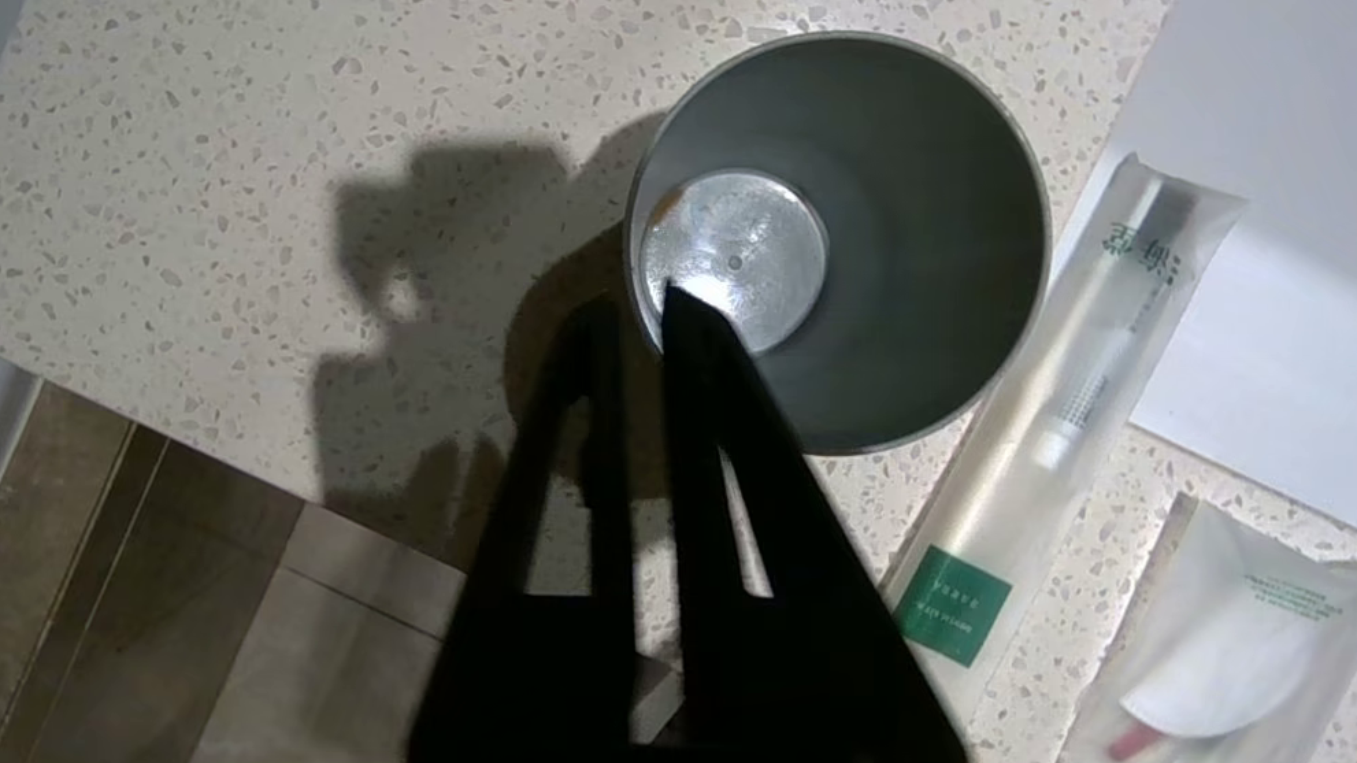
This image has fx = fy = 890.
Prompt: If I poke the right side of the grey plastic cup, as seen in the image, does it move closer to the smaller packet at column 1245, row 634?
Response: no

Prompt: Would a hand coming straight in from the right edge of the frame pass the grey plastic cup's horizontal position before reaching the smaller packet at column 1245, row 634's?
Response: no

